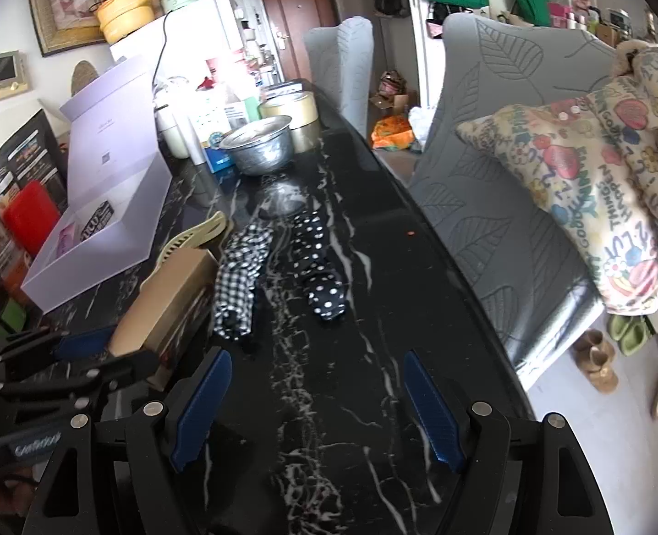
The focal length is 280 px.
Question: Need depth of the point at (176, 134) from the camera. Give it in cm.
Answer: Somewhere near 41.8 centimeters.

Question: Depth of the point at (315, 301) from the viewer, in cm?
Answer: Maybe 17.4 centimeters.

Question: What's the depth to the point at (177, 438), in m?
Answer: I'd estimate 0.059 meters.

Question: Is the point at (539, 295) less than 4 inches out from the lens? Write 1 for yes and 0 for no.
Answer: 0

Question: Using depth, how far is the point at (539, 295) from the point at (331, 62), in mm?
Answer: That's roughly 739 millimeters.

